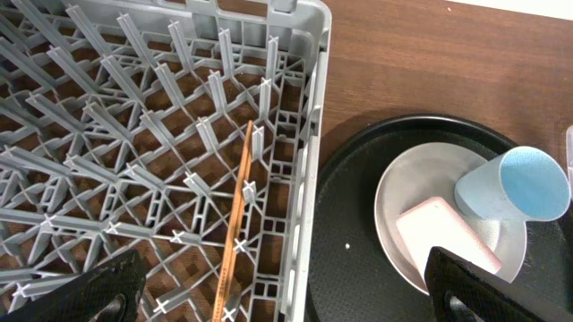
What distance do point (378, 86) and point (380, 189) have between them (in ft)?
0.52

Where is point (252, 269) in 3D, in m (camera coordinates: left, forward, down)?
(0.037, 0.315, 0.118)

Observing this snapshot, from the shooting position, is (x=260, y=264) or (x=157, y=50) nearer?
(x=260, y=264)

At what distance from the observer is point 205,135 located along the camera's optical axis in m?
0.30

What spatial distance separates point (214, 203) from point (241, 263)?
73 mm

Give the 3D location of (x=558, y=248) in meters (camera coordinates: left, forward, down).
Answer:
(-0.342, 0.363, 0.109)

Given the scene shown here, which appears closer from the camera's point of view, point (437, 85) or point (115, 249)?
point (115, 249)

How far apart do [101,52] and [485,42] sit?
0.56 meters

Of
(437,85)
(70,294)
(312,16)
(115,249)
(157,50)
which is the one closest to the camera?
(70,294)

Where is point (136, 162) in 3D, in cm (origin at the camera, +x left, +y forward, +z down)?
(17.2, 33.0, 0.1)

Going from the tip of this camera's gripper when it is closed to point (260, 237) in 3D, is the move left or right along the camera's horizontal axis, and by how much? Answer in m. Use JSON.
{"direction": "left", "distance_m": 0.028}

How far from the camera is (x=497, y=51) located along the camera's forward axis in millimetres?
458

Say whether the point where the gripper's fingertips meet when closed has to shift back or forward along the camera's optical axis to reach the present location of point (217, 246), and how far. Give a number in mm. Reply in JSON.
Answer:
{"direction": "forward", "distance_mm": 220}

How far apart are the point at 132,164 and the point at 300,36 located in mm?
252

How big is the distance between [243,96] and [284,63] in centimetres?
7.2

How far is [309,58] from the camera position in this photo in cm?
37.8

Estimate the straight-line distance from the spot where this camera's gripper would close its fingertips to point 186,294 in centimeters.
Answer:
23.0

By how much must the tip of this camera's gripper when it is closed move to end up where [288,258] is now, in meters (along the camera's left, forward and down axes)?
(-0.003, 0.189, 0.061)

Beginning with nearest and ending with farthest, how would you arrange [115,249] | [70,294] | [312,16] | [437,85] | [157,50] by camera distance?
[70,294], [115,249], [312,16], [157,50], [437,85]

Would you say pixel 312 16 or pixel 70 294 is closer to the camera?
pixel 70 294

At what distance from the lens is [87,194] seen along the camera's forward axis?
0.32 meters

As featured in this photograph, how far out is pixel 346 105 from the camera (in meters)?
0.40

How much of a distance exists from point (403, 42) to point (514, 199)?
0.27 metres

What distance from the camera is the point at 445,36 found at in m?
0.46

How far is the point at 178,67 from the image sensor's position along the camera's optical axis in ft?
1.25

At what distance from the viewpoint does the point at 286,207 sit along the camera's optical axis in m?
0.34

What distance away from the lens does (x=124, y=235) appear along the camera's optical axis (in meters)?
0.31
